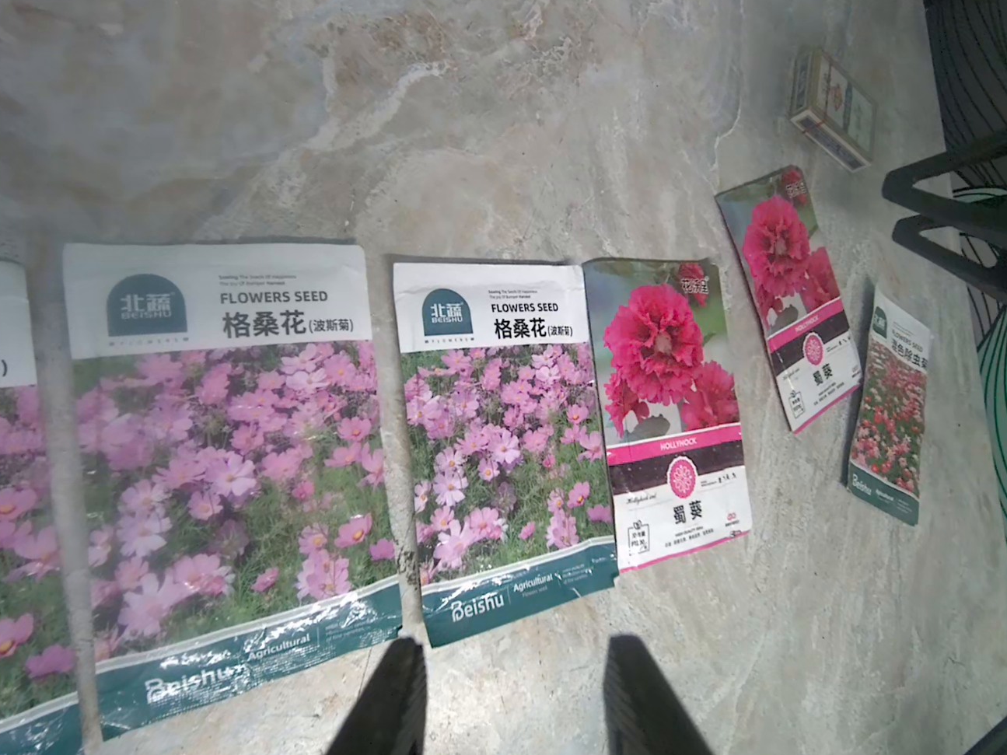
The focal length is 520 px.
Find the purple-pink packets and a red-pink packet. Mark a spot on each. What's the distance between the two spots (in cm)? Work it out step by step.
Purple-pink packets: at (228, 481), depth ≈ 21.5 cm
Red-pink packet: at (893, 409), depth ≈ 45.4 cm
Gap in the image plane ≈ 44.9 cm
Depth gap = 45.4 - 21.5 = 23.9 cm
Total distance = sqrt(gap in the image plane^2 + depth gap^2) = sqrt(44.9^2 + 23.9^2) = 50.9 cm
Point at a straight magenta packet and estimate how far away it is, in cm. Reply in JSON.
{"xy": [666, 409], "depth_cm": 32.7}
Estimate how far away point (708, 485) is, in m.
0.336
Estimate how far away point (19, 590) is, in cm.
18.3
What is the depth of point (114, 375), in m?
0.202
